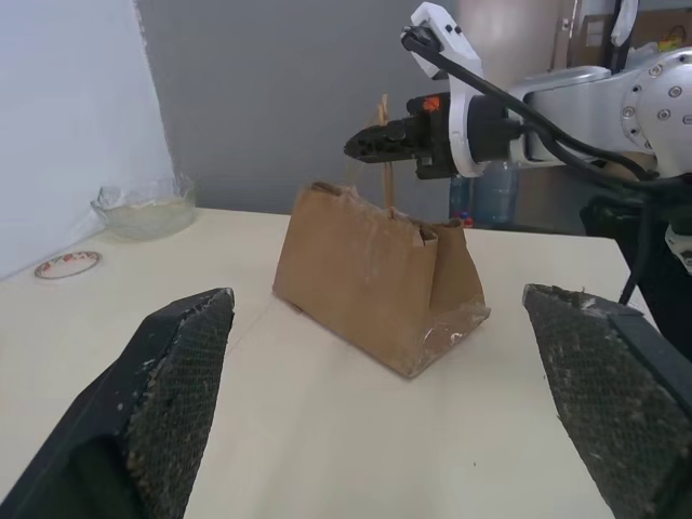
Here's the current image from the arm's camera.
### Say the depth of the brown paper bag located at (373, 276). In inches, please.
14.5

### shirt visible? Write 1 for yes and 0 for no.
0

